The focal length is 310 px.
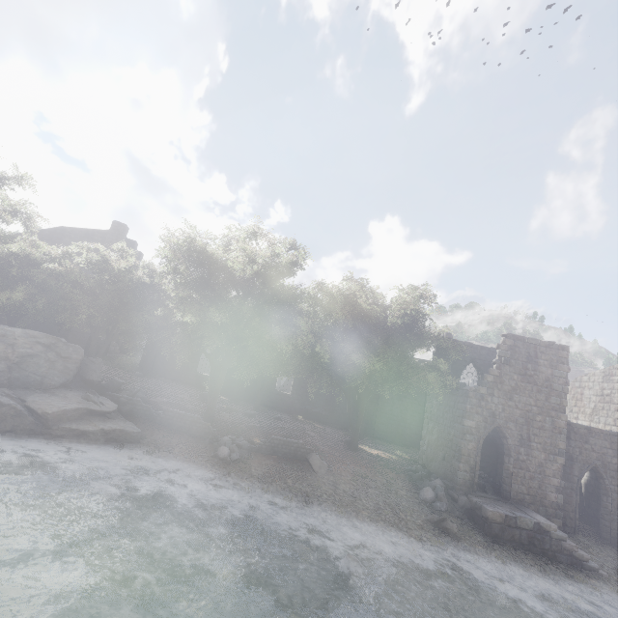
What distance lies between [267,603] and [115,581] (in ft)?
13.2

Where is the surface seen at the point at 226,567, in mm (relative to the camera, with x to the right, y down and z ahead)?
(-2417, 7563, 9047)

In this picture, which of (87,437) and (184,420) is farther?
(184,420)

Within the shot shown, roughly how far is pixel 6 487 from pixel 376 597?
39.6ft

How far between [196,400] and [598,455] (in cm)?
2670

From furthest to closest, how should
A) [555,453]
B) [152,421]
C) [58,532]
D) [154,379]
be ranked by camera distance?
[154,379] → [555,453] → [152,421] → [58,532]

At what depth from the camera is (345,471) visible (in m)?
17.0

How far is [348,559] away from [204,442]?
8.80 m

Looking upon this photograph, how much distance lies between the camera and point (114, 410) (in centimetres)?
1449

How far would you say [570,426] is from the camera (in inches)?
772

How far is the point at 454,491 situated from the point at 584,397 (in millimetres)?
14382

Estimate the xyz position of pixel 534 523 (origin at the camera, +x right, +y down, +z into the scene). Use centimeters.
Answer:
(1118, 1066, 1533)

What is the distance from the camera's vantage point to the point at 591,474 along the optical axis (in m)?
21.6

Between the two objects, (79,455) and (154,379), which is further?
(154,379)

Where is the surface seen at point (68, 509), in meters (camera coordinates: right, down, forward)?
(-7.51, 6.25, 9.63)

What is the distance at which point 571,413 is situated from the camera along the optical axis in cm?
2434

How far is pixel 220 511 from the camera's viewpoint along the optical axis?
1152 cm

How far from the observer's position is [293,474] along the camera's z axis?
15297mm

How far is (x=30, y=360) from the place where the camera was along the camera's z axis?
1409cm

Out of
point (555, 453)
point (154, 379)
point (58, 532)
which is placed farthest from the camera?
point (154, 379)

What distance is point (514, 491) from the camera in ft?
58.1

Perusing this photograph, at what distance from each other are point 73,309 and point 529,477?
2835 centimetres

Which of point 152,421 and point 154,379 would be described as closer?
point 152,421
